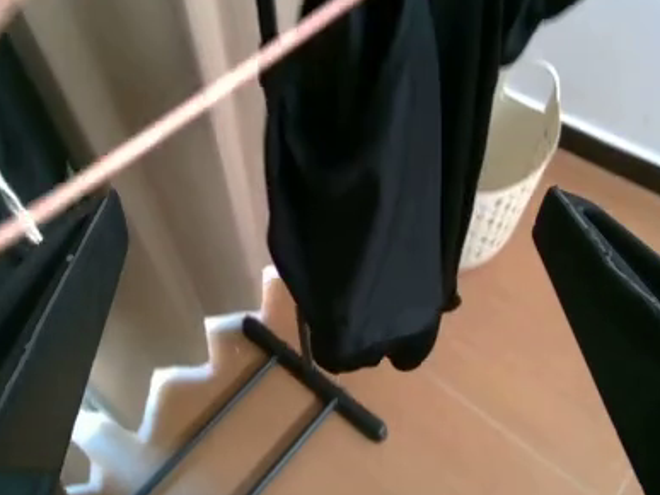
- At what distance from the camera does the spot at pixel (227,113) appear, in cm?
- Estimated at 84.8 centimeters.
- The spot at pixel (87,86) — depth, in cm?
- The depth is 63.4 centimeters.
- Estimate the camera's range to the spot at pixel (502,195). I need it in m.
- Roughly 1.147 meters from the viewpoint.
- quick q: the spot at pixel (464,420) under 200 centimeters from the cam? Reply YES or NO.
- YES
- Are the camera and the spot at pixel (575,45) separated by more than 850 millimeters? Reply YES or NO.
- YES
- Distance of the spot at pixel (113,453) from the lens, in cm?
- Depth: 112.9 centimeters.
